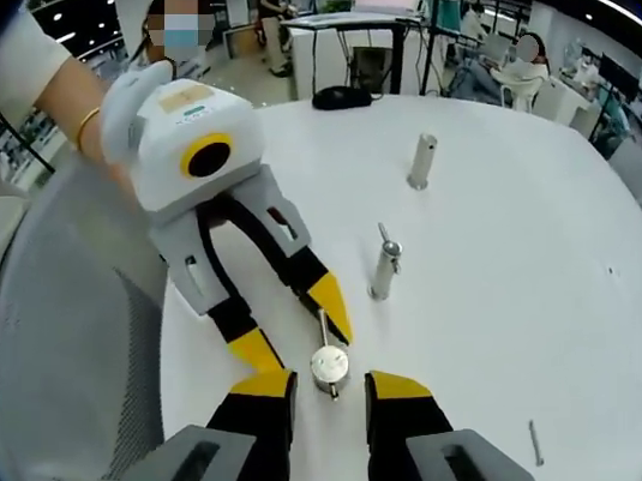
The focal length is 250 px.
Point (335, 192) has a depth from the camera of 0.28 m.
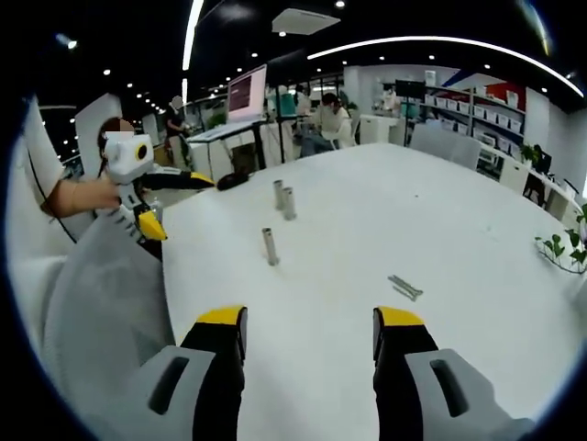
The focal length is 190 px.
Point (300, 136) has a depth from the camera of 2.35 m.
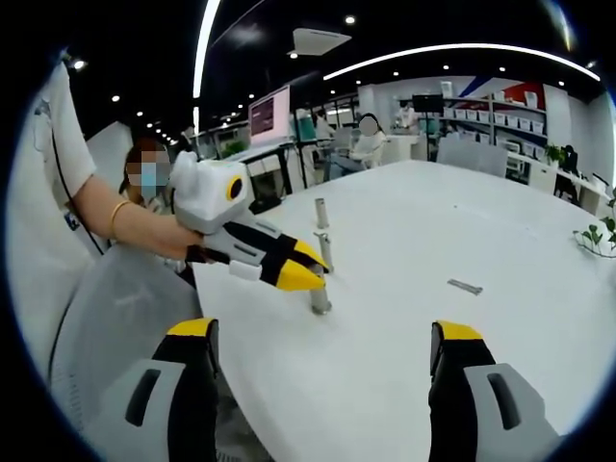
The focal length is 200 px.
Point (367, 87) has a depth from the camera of 4.64 m.
